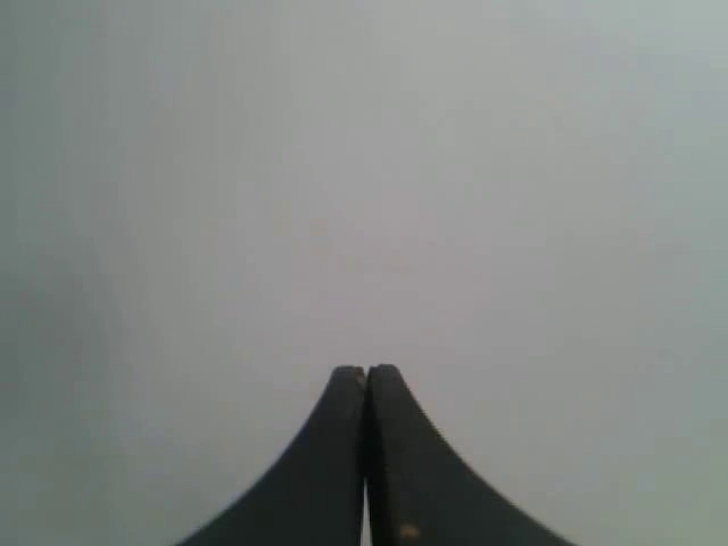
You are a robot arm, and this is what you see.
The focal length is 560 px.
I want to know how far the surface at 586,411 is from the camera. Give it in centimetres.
39.3 centimetres.

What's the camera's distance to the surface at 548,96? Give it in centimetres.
38.8 centimetres.

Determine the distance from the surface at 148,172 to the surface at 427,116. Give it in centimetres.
18.9 centimetres.

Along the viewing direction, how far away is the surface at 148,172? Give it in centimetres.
37.1 centimetres.

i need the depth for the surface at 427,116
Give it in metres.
0.383 metres.

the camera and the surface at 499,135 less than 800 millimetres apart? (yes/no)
Yes.

